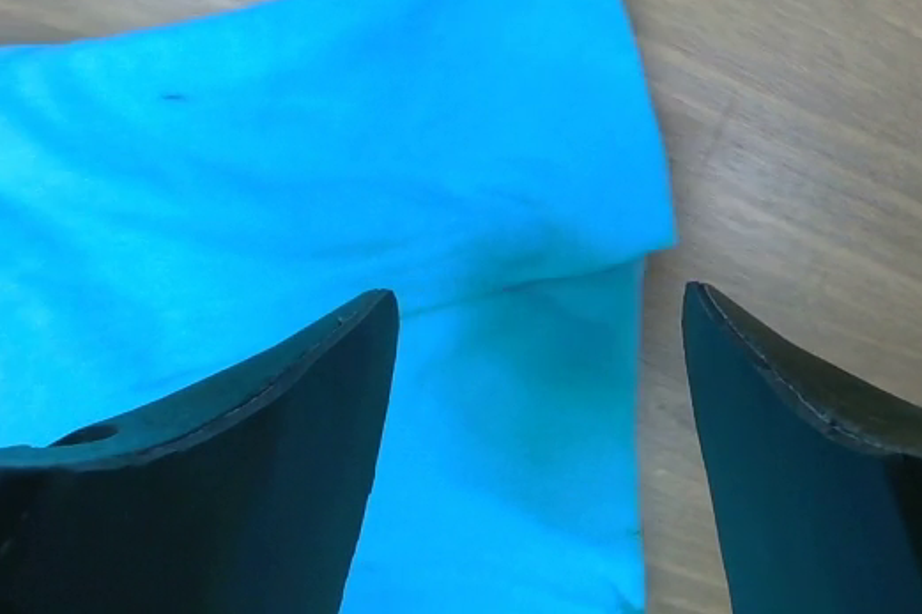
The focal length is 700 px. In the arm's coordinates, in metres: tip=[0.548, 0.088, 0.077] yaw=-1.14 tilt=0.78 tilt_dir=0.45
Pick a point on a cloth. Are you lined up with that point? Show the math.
Cloth: pixel (427, 126)
Going straight down, the gripper lands at: (546, 271)
Offset right in the image ≈ -0.031 m
Offset up in the image ≈ 0.038 m
Image right, in the arm's axes = (cos(yaw), sin(yaw)) = (cos(-1.14), sin(-1.14)) = (0.418, -0.909)
Image up, in the arm's axes = (-sin(yaw), cos(yaw)) = (0.909, 0.418)
Move = offset right × image right + offset up × image up = -0.031 × (0.418, -0.909) + 0.038 × (0.909, 0.418) = (0.022, 0.044) m
New position = tip + move = (0.548, 0.088) + (0.022, 0.044) = (0.570, 0.132) m
Distance to move = √(0.022² + 0.044²) = 0.049 m
Lined up (within 0.02 m)? 0.049 ≥ 0.02, so no
